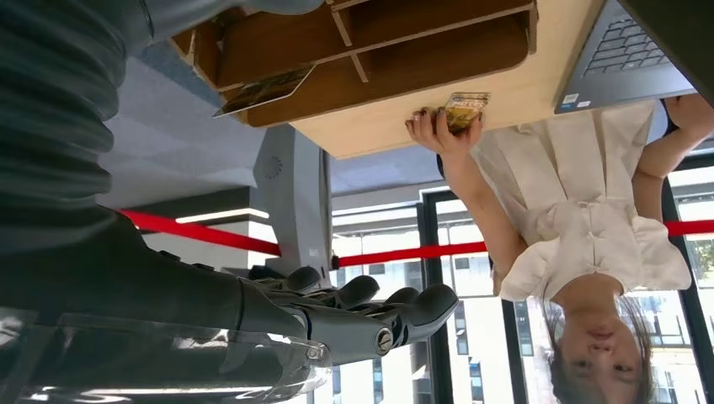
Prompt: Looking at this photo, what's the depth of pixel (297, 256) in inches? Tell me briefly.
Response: The camera sees pixel (297, 256) at a depth of 44.6 inches.

